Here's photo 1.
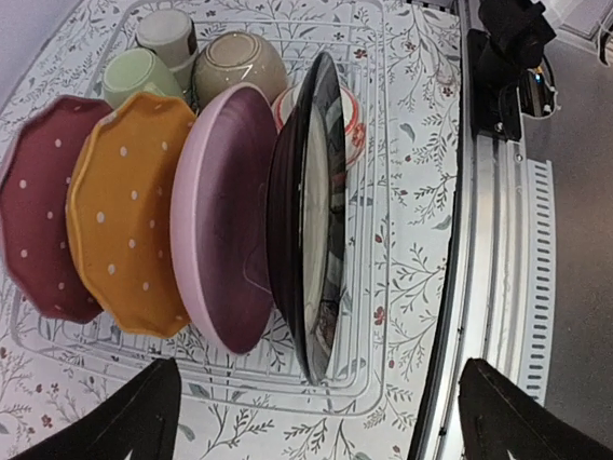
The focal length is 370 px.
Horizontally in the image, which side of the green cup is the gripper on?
Right.
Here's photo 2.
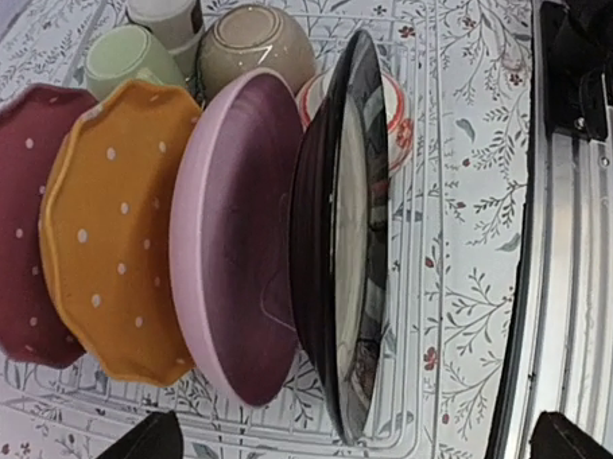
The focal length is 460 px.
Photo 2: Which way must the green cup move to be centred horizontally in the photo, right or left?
Right.
